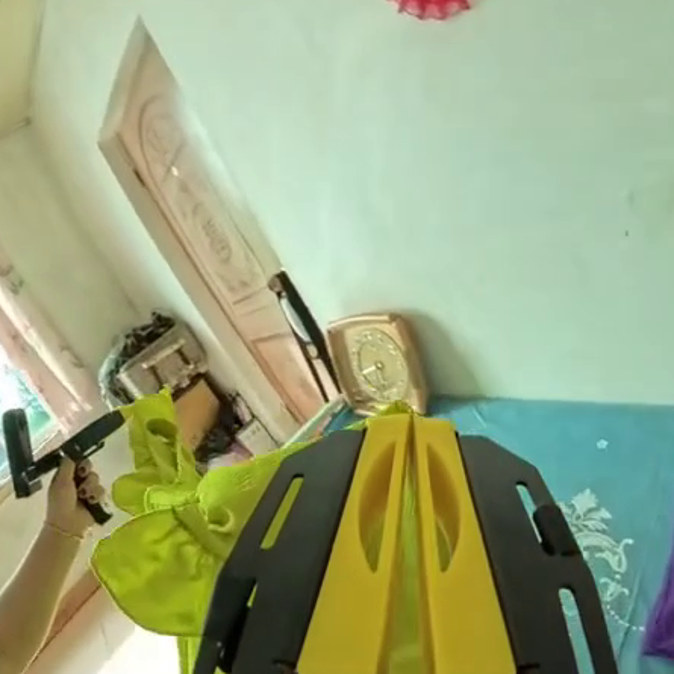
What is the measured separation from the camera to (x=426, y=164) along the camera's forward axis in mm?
1106

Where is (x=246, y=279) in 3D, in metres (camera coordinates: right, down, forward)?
(-0.491, -0.318, 2.324)

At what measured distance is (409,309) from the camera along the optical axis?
1455mm

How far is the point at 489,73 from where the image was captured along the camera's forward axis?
851 mm

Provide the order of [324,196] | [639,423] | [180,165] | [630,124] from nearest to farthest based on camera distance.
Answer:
[630,124] < [639,423] < [324,196] < [180,165]

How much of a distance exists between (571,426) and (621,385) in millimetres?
181

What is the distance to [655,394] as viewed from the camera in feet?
2.979

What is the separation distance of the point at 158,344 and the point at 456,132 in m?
2.502

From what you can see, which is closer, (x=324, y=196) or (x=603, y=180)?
(x=603, y=180)

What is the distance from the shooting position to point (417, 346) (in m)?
1.508

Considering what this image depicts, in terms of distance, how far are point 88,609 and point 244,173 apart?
12.163 ft

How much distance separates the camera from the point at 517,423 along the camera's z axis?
46.36 inches

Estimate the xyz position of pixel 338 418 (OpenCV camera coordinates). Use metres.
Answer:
(0.003, 0.334, 1.747)

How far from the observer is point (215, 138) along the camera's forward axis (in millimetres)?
1692

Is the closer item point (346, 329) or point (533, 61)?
point (533, 61)

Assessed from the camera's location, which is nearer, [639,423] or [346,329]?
[639,423]

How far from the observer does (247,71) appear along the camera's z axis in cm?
135.7

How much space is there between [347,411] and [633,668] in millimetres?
1442

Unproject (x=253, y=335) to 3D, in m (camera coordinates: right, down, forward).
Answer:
(-0.521, -0.020, 2.687)

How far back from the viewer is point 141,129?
2253 mm

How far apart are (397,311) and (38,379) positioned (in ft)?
10.401

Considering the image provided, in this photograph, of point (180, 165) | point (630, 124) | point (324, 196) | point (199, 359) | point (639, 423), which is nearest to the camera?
point (630, 124)

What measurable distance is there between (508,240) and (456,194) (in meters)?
0.181
